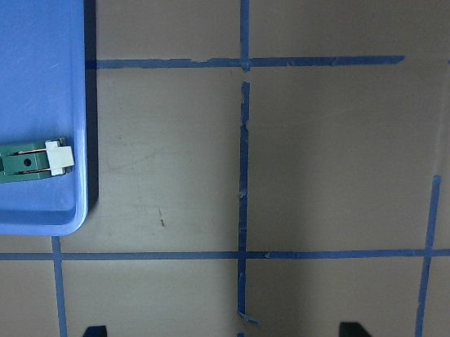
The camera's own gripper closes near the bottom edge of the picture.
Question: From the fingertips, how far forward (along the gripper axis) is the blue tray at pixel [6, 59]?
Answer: Approx. 30.2 cm

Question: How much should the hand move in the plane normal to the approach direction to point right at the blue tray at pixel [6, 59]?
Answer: Left by 23.0 cm, up by 18.6 cm

